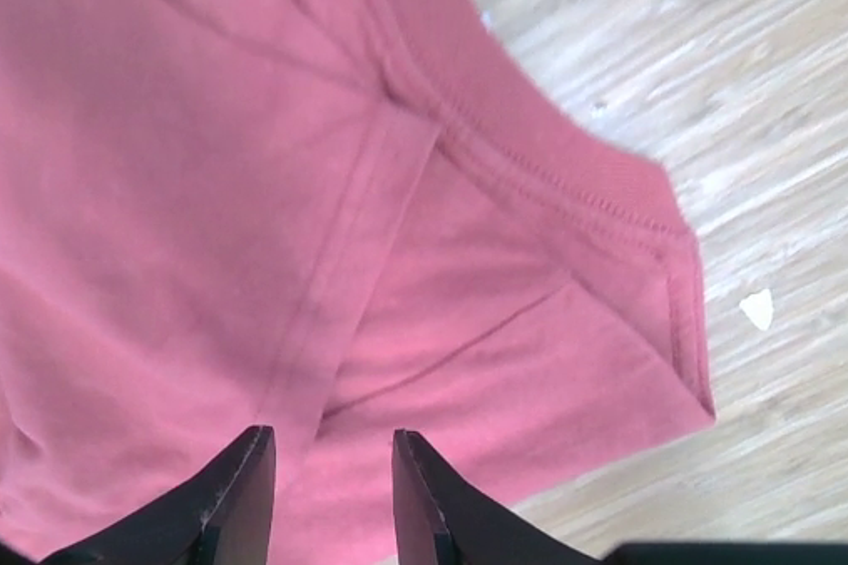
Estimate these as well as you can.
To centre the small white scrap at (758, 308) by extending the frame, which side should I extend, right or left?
Right.
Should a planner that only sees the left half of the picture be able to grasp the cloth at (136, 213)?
Yes.
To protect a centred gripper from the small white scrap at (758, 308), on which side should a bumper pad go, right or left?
Right.
